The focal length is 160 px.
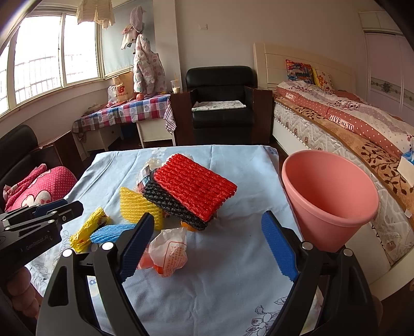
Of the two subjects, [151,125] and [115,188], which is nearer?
[115,188]

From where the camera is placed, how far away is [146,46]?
128.2 centimetres

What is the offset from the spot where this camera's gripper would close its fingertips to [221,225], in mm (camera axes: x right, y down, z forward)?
(18, 44, 97)

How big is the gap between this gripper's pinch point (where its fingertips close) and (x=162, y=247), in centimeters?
7.8

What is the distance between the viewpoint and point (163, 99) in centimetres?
132.1

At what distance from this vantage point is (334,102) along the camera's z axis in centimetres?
71.8

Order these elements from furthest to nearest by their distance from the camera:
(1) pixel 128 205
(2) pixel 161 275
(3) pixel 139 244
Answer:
(1) pixel 128 205
(2) pixel 161 275
(3) pixel 139 244

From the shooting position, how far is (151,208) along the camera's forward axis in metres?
0.214

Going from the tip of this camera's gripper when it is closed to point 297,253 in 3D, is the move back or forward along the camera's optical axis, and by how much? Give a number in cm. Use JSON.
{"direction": "back", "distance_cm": 6.5}

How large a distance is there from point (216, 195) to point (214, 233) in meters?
0.068

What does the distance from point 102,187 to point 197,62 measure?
76.83 inches

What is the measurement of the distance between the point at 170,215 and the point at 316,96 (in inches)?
48.08

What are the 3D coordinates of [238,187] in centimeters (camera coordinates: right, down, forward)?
(5.7, 3.3, 29.4)

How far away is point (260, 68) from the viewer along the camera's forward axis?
1567 millimetres

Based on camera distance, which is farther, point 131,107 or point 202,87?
point 202,87

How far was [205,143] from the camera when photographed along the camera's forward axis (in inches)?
59.10

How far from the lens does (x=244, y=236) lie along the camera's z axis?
20.7 centimetres

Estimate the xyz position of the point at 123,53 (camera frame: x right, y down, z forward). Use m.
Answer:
(-1.215, -1.685, 1.590)

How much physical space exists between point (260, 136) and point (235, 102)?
449mm

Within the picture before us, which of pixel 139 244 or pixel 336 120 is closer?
pixel 139 244

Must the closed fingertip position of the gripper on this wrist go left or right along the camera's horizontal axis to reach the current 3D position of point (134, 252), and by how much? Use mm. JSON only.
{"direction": "left", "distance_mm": 41}

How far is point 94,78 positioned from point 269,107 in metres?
2.373

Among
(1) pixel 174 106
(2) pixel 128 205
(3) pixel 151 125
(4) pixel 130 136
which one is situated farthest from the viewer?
(4) pixel 130 136

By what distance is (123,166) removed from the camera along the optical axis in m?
0.390

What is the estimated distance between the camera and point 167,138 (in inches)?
63.05

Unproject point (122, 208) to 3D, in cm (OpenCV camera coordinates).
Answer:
(-14.1, 6.3, 23.2)

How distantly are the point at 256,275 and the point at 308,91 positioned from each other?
137.4 centimetres
